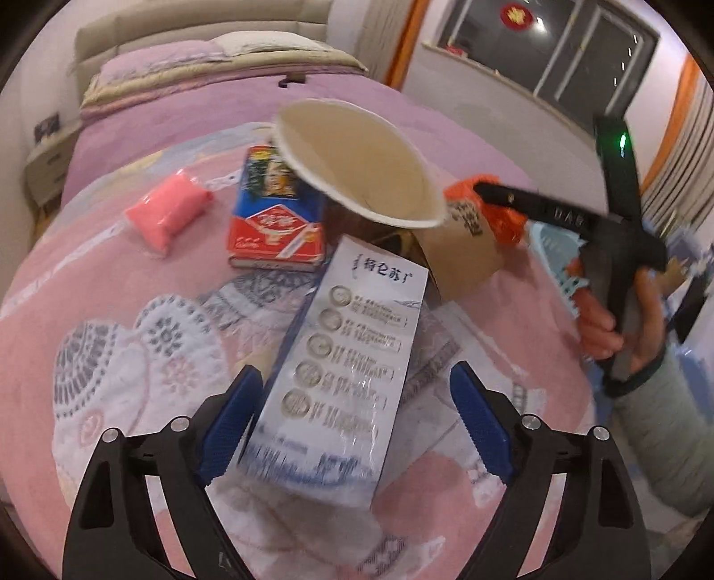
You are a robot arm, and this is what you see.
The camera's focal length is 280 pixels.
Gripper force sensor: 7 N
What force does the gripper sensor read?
7 N
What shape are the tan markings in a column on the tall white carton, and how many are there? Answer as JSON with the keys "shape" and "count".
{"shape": "circle", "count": 5}
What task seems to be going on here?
Picking up items from a table
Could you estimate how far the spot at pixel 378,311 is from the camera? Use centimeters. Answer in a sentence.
Measured from the camera, the spot at pixel 378,311 is 12.9 centimetres away.
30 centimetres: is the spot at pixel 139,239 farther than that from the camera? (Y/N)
N
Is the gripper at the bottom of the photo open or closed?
It is open
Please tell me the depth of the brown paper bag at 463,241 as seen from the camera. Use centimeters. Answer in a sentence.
The brown paper bag at 463,241 has a depth from the camera of 16.9 centimetres.
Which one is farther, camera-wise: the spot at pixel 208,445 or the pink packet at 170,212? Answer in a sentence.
Between the spot at pixel 208,445 and the pink packet at 170,212, the greater distance from the camera belongs to the pink packet at 170,212.
